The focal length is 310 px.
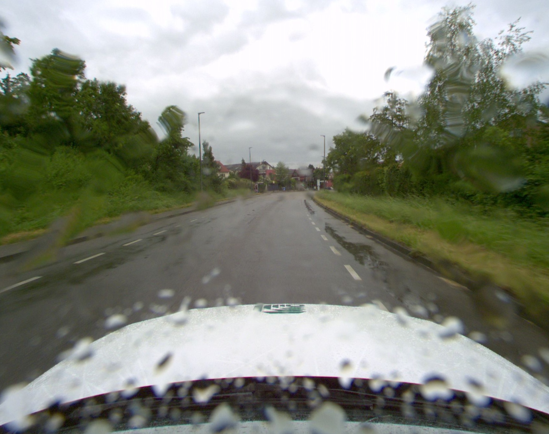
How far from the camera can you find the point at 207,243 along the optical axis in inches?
343

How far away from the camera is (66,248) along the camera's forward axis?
26.8 feet

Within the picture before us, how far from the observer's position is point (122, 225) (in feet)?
39.0

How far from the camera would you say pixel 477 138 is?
13397 mm

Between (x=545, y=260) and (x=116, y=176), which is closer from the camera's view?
(x=545, y=260)

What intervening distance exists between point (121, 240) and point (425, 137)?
1350cm

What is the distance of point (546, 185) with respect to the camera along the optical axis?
834cm

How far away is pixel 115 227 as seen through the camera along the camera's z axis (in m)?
11.1

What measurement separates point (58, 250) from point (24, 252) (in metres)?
0.75

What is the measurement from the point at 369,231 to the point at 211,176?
30.5m

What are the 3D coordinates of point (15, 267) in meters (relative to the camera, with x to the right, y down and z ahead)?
(-5.08, 0.96, 6.28)

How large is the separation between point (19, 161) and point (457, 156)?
2094cm

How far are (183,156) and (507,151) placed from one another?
88.5 ft

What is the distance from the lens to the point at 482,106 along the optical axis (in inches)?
513

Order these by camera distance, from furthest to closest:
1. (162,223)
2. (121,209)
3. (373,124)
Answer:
(373,124) > (121,209) > (162,223)

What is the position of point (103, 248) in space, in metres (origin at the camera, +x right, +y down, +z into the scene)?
(-4.33, 0.76, 8.06)

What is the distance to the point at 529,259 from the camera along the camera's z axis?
4.71m

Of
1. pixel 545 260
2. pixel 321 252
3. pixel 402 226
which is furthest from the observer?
pixel 402 226

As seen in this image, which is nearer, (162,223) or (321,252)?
(321,252)

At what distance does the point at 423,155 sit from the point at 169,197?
17.7 meters

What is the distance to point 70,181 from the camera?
1504 cm

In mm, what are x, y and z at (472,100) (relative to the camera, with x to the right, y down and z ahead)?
(8772, -5113, 13475)

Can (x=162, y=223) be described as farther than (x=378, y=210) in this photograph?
Yes
